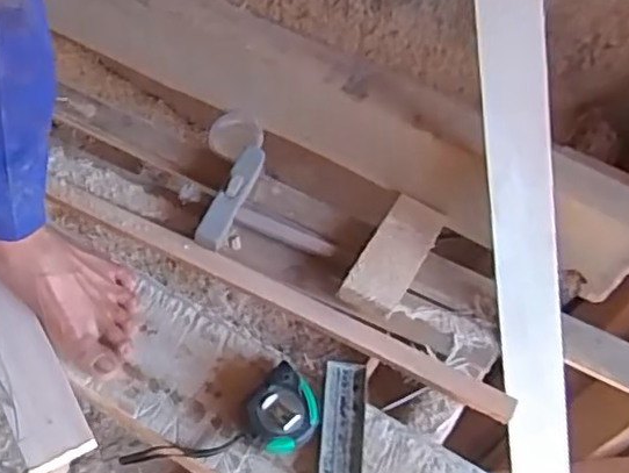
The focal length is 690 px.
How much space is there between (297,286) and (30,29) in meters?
0.461

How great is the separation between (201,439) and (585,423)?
0.574 metres

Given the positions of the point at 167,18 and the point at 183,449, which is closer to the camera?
the point at 183,449

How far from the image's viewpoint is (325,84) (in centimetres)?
87.0

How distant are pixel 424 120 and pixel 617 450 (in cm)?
52.2

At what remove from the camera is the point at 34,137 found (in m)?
0.568

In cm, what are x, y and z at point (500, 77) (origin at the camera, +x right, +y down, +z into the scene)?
(17.9, -15.8, 77.4)

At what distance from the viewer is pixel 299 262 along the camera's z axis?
864 mm

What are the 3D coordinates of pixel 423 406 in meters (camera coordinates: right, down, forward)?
(0.116, 0.195, 0.811)

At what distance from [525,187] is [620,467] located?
0.438 meters

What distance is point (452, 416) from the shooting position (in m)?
0.816

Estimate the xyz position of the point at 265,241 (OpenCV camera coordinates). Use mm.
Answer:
(-67, 8, 875)

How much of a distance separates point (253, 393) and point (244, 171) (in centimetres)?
32.4

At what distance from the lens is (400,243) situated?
0.873m

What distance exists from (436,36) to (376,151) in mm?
294

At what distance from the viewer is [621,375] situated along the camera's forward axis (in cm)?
85.9

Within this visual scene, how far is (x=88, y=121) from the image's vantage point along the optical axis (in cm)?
92.2

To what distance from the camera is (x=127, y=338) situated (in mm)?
650

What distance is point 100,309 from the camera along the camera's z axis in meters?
0.648
